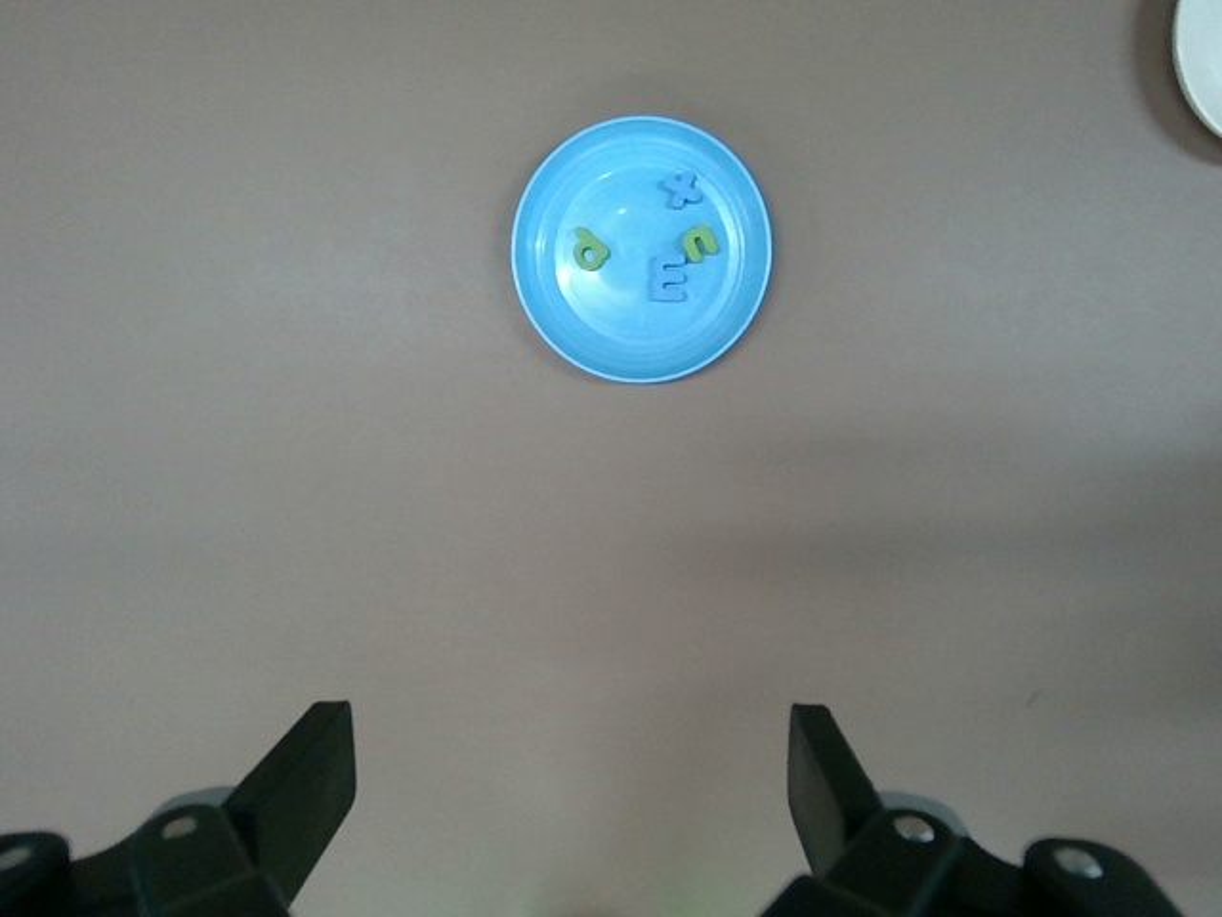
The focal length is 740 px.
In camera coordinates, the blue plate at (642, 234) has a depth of 58.3 cm.
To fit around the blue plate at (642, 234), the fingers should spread 19.8 cm.
